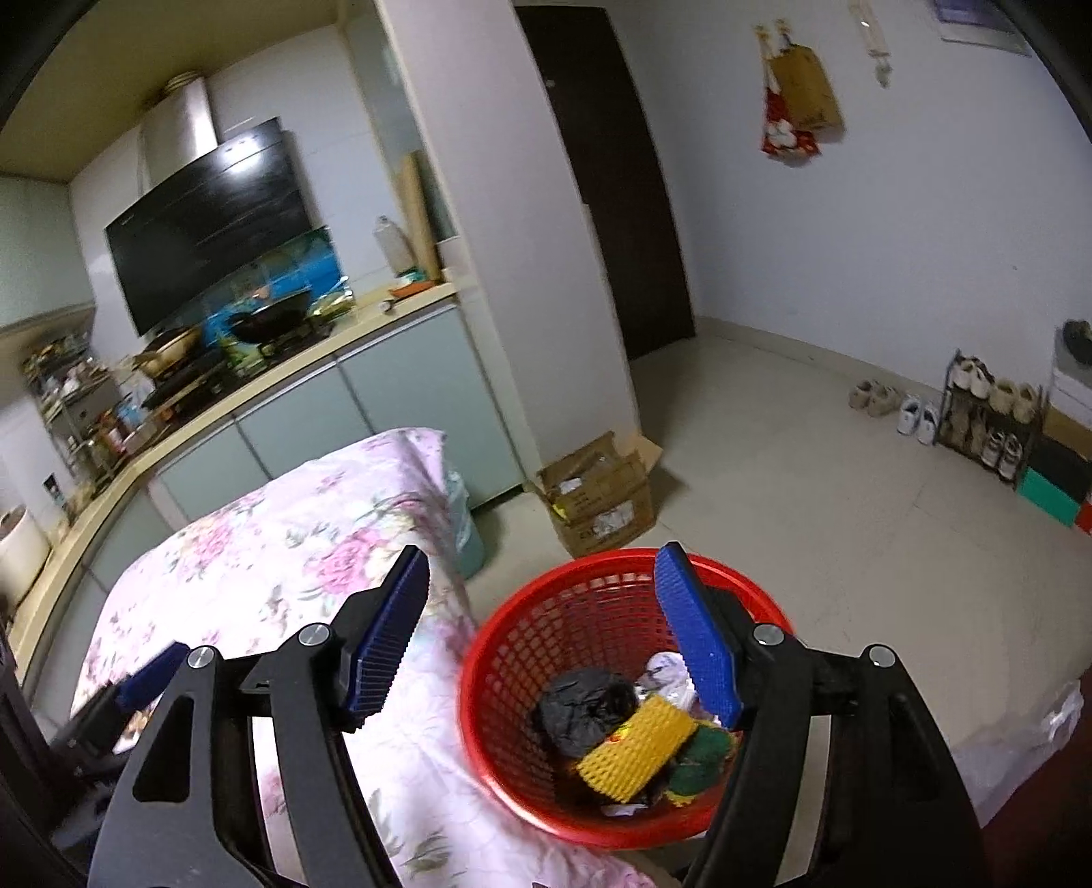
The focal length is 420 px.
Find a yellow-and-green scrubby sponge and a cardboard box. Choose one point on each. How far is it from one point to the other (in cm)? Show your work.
Yellow-and-green scrubby sponge: at (623, 763), depth ≈ 20.4 cm
Cardboard box: at (597, 494), depth ≈ 105.7 cm
Difference in the image plane ≈ 11.9 cm
Depth difference = 105.7 - 20.4 = 85.3 cm
Total distance = sqrt(difference in the image plane^2 + depth difference^2) = sqrt(11.9^2 + 85.3^2) = 86.1 cm
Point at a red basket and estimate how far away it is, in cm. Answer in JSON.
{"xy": [593, 612], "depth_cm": 30.1}
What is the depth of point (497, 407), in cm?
129.7
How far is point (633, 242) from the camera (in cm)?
192.3
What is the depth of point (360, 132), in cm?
118.4
